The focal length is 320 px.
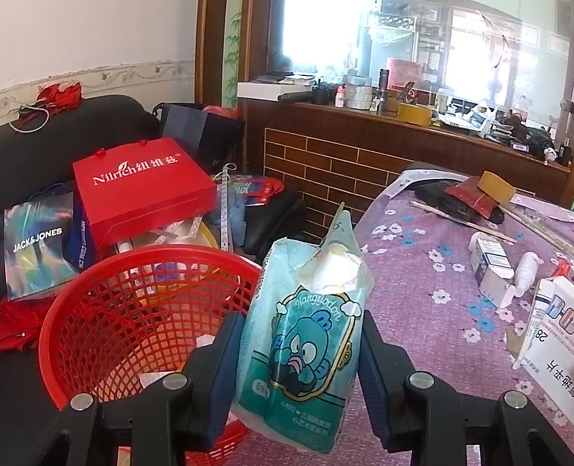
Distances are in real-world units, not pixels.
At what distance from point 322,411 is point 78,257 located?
2.703 ft

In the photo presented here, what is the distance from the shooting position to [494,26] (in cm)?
73.7

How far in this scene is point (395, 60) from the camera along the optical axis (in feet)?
3.208

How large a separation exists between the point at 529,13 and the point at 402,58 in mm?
523

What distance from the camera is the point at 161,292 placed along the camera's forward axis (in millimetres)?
314

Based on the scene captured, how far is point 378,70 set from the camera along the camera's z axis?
3.349ft

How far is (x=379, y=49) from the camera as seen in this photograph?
1.012 meters

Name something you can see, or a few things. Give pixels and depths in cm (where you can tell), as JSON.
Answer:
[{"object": "tissue pack", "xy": [301, 353], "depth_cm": 10.1}, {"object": "red mesh basket", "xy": [133, 306]}]

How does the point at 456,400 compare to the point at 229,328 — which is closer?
the point at 456,400

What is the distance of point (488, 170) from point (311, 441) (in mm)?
955

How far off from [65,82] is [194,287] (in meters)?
1.166

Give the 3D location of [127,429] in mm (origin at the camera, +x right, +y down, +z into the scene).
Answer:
(-42, 50, 64)

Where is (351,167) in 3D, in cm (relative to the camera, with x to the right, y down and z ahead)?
(21.2, -21.5, 102.7)

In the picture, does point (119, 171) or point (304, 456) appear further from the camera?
point (119, 171)

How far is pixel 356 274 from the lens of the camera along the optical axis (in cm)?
11.8

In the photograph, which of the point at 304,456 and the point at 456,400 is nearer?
the point at 456,400

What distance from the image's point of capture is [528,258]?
1.117 ft

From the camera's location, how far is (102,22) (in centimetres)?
95.0
